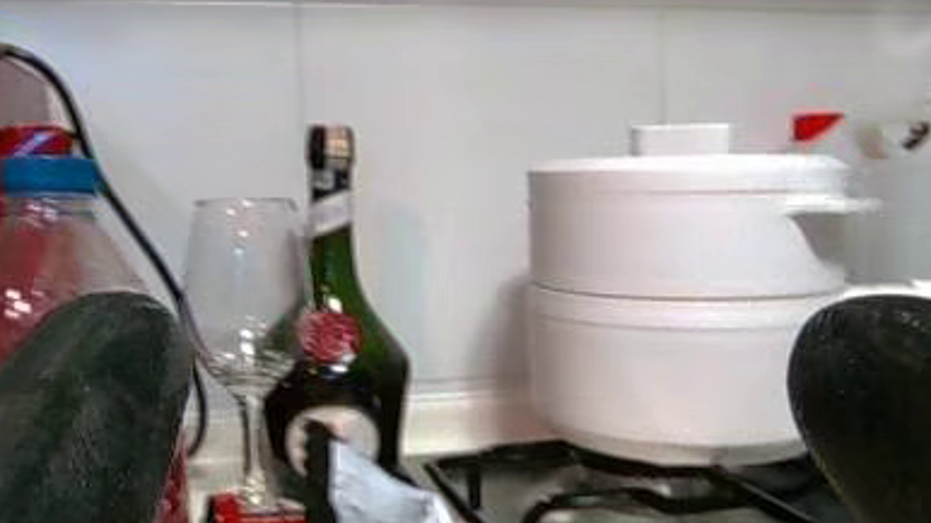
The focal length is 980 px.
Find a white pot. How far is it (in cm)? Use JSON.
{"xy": [657, 382], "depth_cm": 52.9}
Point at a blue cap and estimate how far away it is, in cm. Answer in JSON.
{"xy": [25, 172], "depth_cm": 30.2}
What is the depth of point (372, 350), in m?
0.618
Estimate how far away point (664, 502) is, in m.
0.536
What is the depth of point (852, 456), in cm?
9.2
